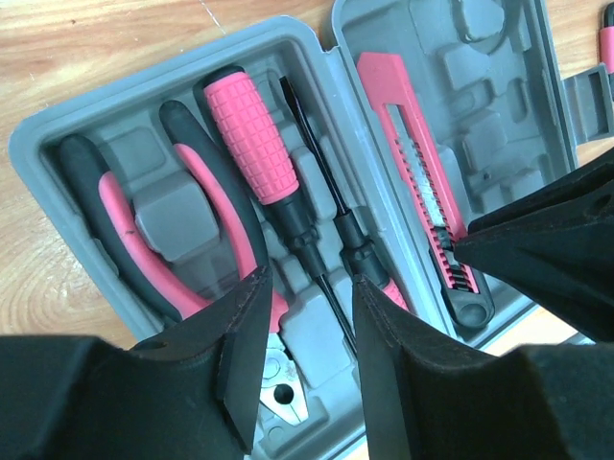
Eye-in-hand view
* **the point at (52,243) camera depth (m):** 0.149
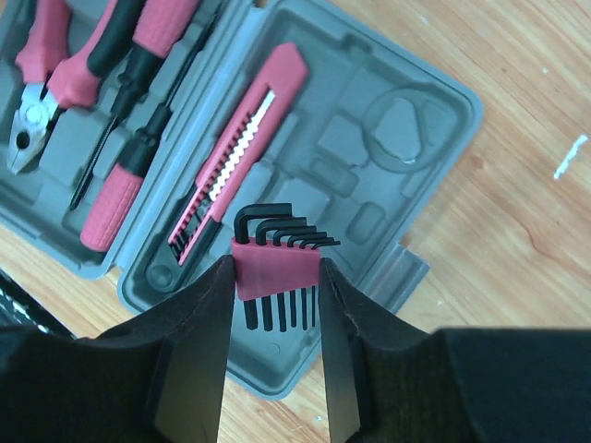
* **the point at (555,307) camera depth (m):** 0.204
